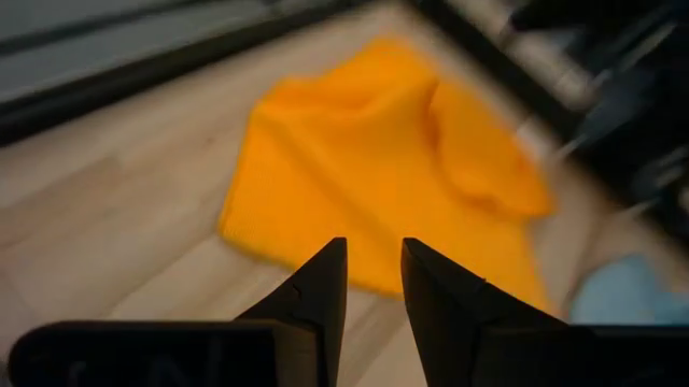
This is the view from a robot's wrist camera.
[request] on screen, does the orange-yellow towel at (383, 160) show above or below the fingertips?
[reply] The orange-yellow towel at (383, 160) appears above the fingertips in the photo.
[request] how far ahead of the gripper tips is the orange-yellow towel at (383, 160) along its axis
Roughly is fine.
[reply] About 23 centimeters, forward only.
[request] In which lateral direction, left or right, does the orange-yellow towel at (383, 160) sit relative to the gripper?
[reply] Pretty sure it's right.
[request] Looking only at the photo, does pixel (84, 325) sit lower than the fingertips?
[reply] Yes.
